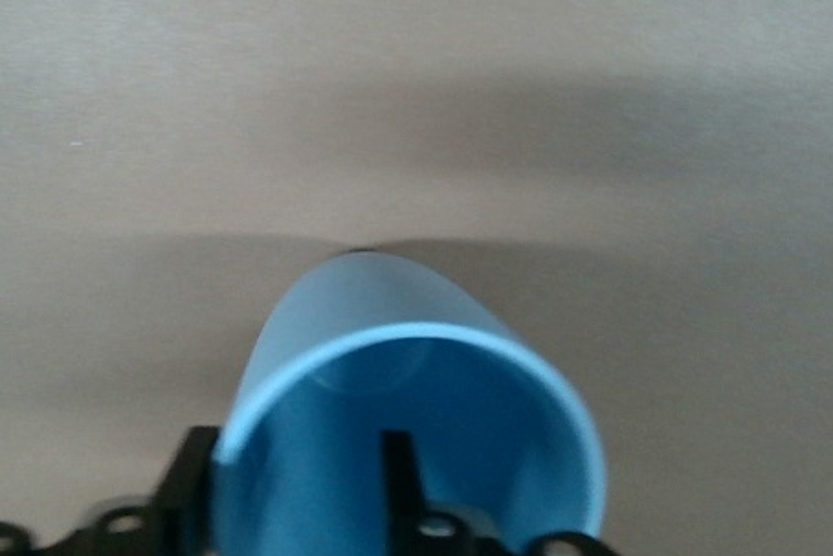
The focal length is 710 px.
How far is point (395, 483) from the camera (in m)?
0.137
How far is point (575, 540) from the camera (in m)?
0.112
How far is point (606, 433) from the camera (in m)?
0.249
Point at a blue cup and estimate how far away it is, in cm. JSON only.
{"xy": [303, 481], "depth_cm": 19.4}
